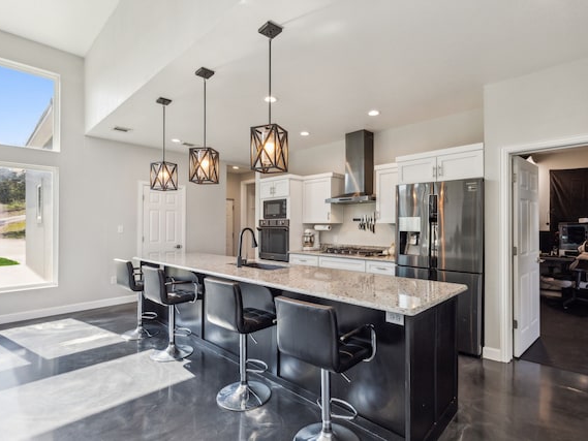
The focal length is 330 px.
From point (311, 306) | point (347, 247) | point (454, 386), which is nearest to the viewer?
point (311, 306)

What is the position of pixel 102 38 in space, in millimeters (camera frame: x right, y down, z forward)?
(-2486, -2366, 4288)

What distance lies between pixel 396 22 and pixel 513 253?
2360mm

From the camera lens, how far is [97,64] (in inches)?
174

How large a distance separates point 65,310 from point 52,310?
162 millimetres

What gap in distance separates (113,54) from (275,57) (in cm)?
245

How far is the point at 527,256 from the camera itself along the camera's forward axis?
3376mm

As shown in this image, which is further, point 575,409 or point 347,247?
point 347,247

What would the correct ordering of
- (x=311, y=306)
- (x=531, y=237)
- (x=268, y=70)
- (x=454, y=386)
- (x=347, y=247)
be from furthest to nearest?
(x=347, y=247), (x=531, y=237), (x=268, y=70), (x=454, y=386), (x=311, y=306)

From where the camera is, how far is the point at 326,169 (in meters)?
5.58

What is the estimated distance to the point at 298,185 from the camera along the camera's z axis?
536 centimetres

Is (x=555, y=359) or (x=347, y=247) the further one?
(x=347, y=247)

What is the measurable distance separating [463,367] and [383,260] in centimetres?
136

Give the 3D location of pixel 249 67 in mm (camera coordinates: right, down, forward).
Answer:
(-384, -1325, 2836)

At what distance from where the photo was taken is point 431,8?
2056 mm

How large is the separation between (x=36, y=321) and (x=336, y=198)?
4.38 m

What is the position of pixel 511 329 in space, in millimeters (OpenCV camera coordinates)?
(2084, 1052, 3102)

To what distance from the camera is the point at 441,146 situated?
4191mm

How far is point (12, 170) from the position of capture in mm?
4495

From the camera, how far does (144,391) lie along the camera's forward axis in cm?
255

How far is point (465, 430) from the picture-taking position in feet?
6.66

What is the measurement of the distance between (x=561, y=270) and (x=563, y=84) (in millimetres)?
4294
